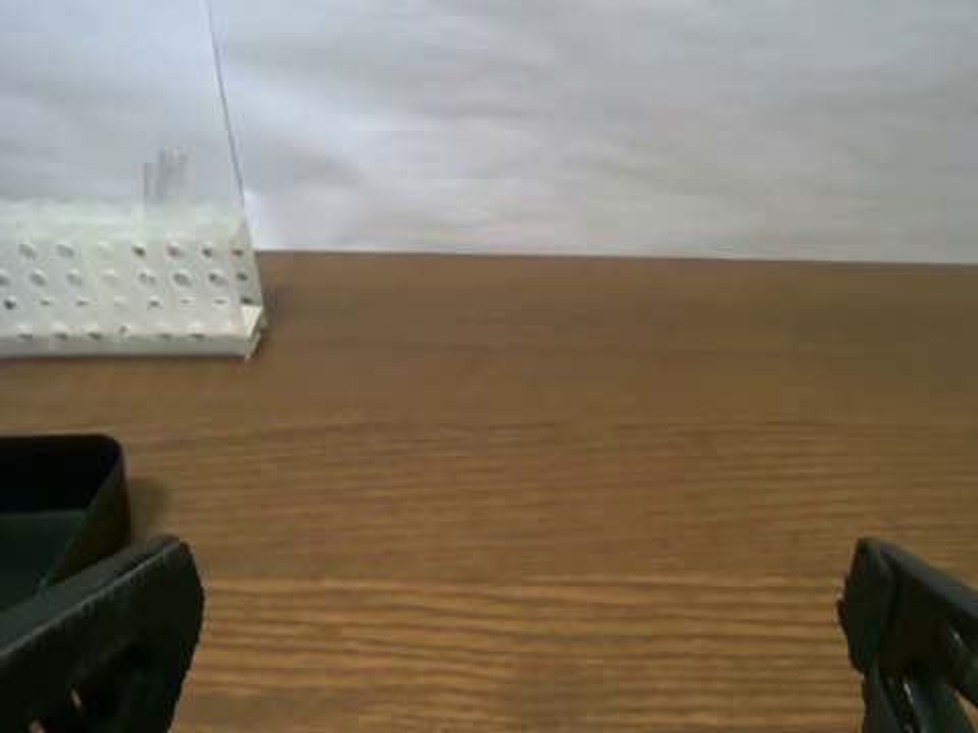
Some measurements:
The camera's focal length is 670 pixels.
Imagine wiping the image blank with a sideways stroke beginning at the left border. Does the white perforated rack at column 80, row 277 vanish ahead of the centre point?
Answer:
yes
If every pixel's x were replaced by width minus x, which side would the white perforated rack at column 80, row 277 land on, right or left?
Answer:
right
